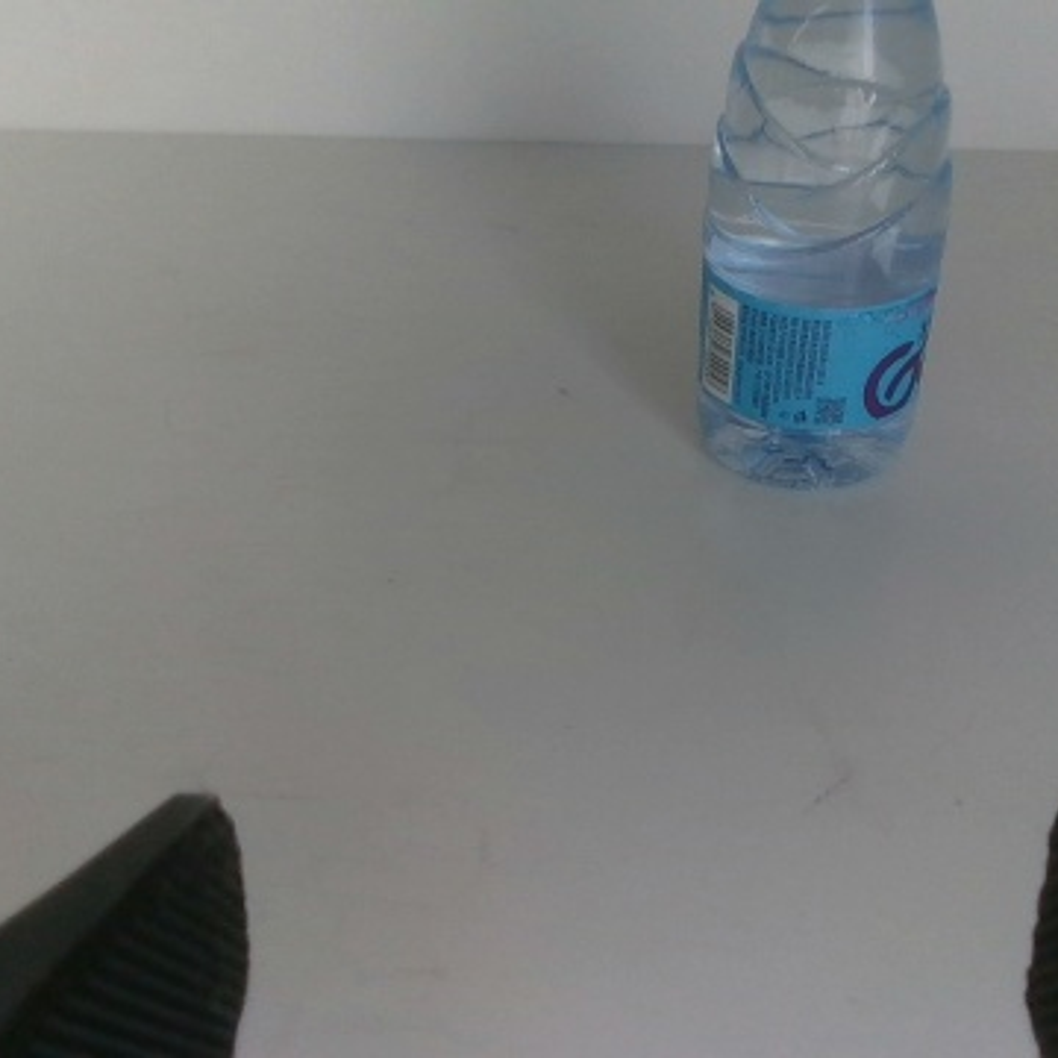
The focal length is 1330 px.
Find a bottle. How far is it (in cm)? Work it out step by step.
Pixel: (833, 177)
Endpoints: (707, 228), (941, 252)
Apparent span = √((941 - 707)² + (252 - 228)²) = 235 px
Real span ≈ 6.2 cm
Depth = focal length × real span / apparent span = 1330 × 6.2 / 235 = 35.1 cm
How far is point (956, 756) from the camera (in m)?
0.311
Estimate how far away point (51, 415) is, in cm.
42.9
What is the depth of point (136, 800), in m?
0.301
